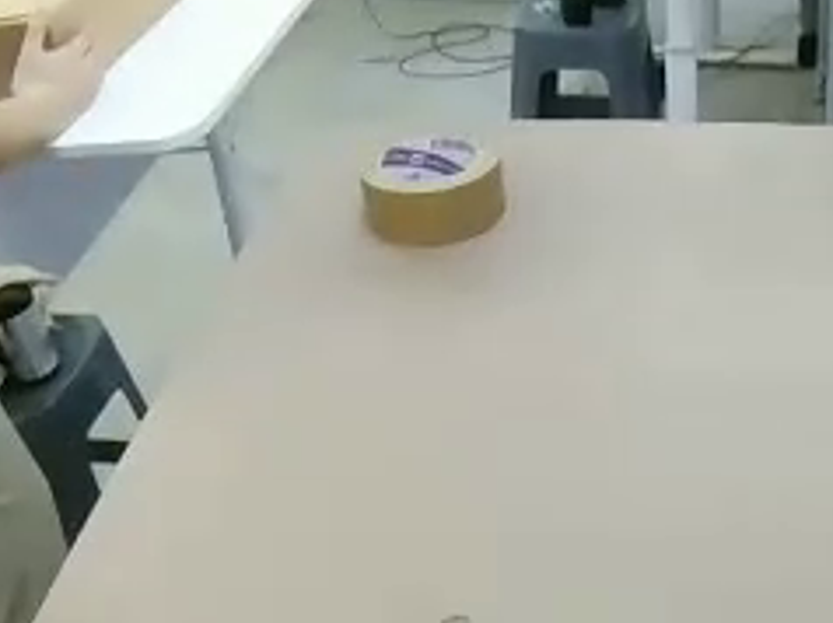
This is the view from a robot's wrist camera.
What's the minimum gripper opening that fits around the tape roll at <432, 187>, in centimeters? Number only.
10.3
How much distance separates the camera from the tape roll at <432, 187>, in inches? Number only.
36.3
